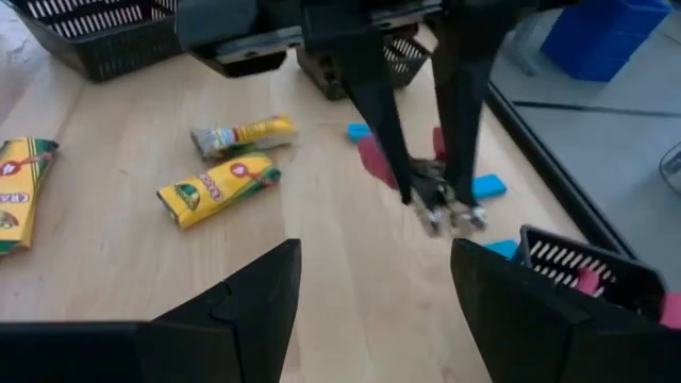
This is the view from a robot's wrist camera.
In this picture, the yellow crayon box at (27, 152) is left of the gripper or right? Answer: left
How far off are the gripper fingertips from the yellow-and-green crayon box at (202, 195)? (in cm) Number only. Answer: 19.9
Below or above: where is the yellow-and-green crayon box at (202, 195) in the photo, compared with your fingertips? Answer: above
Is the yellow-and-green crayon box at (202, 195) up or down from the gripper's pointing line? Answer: down
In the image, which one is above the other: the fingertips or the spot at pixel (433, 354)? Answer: the fingertips
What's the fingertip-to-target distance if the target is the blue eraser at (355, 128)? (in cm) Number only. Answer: 28.3
